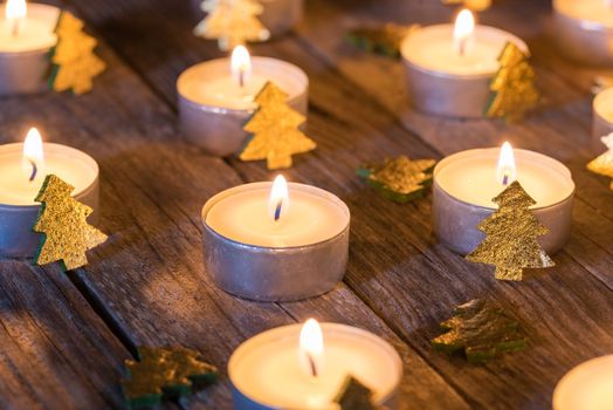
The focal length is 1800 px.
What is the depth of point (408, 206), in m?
0.510
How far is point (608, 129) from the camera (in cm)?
52.4
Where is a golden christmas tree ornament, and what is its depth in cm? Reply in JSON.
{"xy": [511, 236], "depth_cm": 47.2}
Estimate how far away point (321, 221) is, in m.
0.477
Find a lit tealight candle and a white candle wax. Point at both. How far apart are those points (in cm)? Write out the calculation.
Lit tealight candle: pixel (275, 240), depth ≈ 46.7 cm
White candle wax: pixel (289, 227), depth ≈ 47.3 cm
Difference across the image ≈ 0.5 cm
Depth difference = 47.3 − 46.7 = 0.6 cm
Distance = √(difference across the image² + depth difference²) = √(0.5² + 0.6²) = 0.8 cm
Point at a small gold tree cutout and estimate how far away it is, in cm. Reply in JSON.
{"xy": [63, 226], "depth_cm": 47.3}
